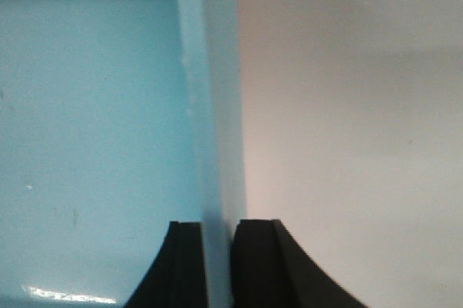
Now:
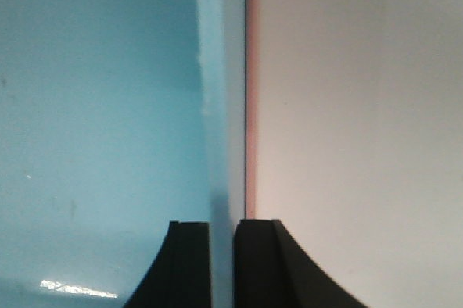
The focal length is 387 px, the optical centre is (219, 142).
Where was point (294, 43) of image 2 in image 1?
[257, 44]
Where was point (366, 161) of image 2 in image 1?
[321, 135]
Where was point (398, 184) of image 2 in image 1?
[348, 153]
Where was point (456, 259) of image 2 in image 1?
[402, 214]
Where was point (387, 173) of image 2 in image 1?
[339, 144]
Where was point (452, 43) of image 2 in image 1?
[378, 36]
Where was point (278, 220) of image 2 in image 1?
on the gripper
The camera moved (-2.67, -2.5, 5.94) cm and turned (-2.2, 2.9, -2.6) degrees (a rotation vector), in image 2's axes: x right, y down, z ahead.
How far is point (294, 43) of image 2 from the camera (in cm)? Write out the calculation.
Match in image 1: (257, 44)
Lens distortion: small
Corrected for the turn = (257, 44) rotated by (2.2, -2.9, 2.6) degrees = (242, 30)
Parallax in x = 242 − 294 = -52 px
Pixels from centre = 242 − 219 = 23 px
Depth = (focal length × move right − pixels from centre × move ahead) / parallax = (387 × (-2.67) − 23 × 5.94) / (-52) = (-1033.29 − 136.62) / (-52) = -1169.91 / (-52) = 22.5 cm
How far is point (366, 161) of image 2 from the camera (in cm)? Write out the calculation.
Match in image 1: (321, 135)
Lens distortion: small
Corrected for the turn = (321, 135) rotated by (2.2, -2.9, 2.6) degrees = (301, 124)
Parallax in x = 301 − 366 = -65 px
Pixels from centre = 301 − 219 = 82 px
Depth = (focal length × move right − pixels from centre × move ahead) / parallax = (387 × (-2.67) − 82 × 5.94) / (-65) = (-1033.29 − 487.08) / (-65) = -1520.37 / (-65) = 23.4 cm
